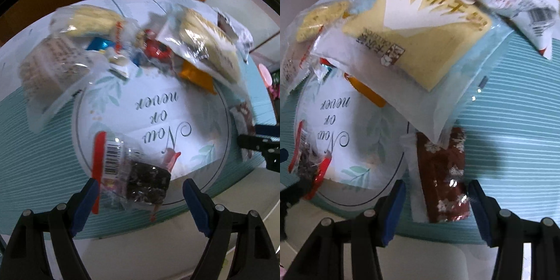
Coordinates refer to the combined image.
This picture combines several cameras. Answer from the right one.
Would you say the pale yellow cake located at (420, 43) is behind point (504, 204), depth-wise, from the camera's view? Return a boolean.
False
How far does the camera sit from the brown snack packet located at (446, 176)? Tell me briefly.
That's 4.4 inches.
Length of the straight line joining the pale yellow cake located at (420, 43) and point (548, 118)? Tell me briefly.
It's about 4.9 inches.
